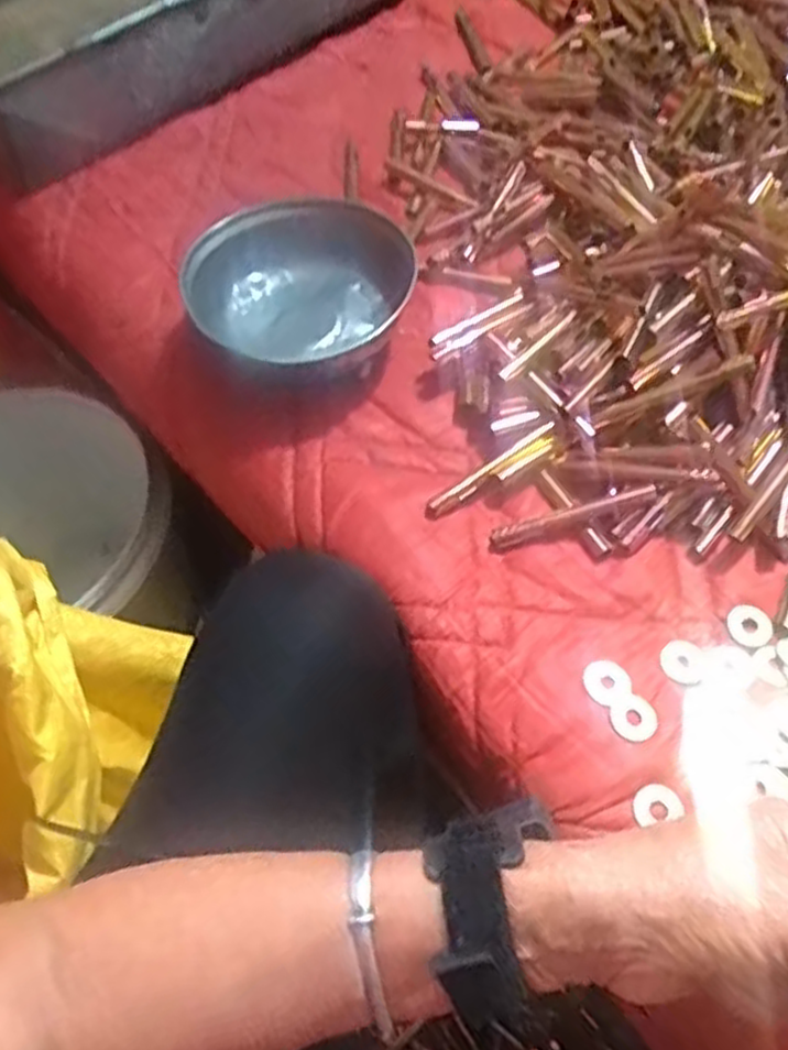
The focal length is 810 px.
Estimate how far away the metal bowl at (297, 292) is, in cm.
52.2
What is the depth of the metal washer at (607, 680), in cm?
40.1
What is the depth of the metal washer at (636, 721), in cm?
39.1
